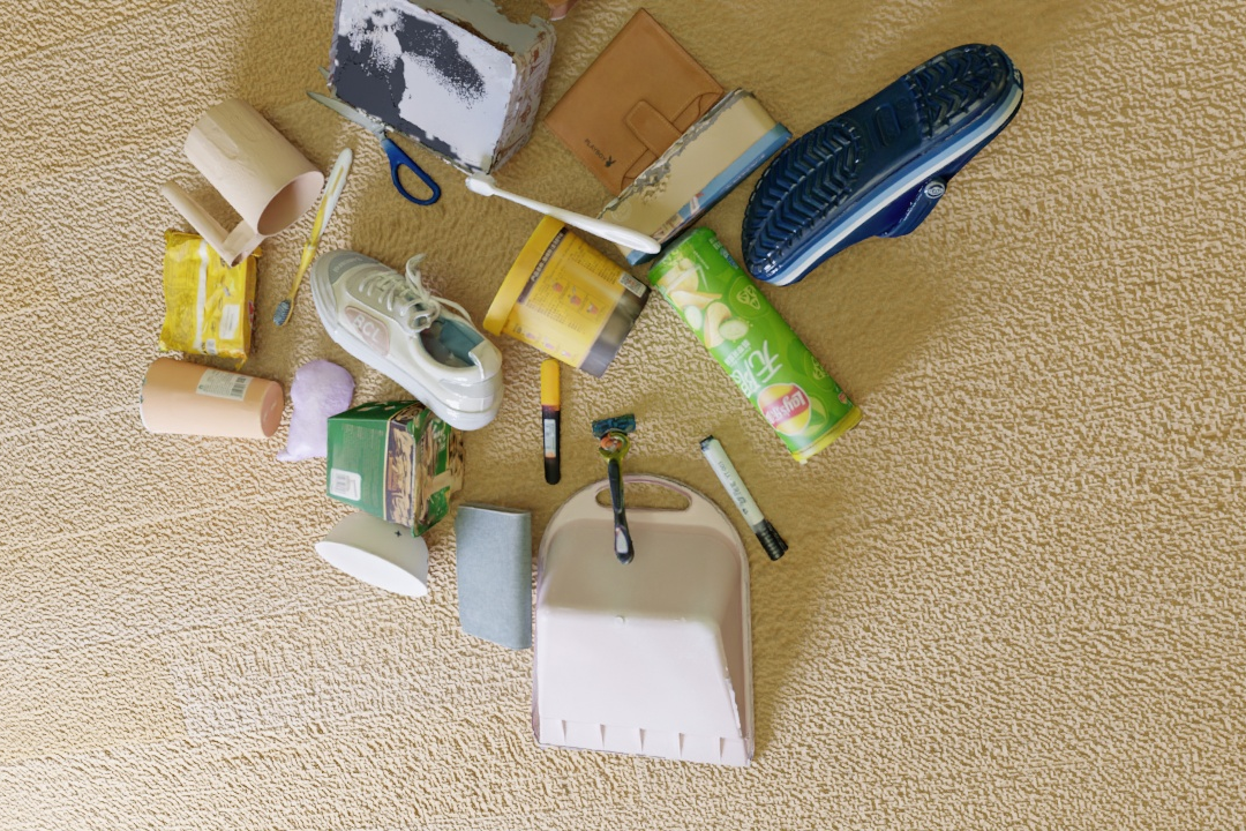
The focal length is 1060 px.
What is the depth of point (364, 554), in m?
1.009
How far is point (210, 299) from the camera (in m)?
1.036
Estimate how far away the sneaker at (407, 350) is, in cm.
95.1
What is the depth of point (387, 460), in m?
0.951
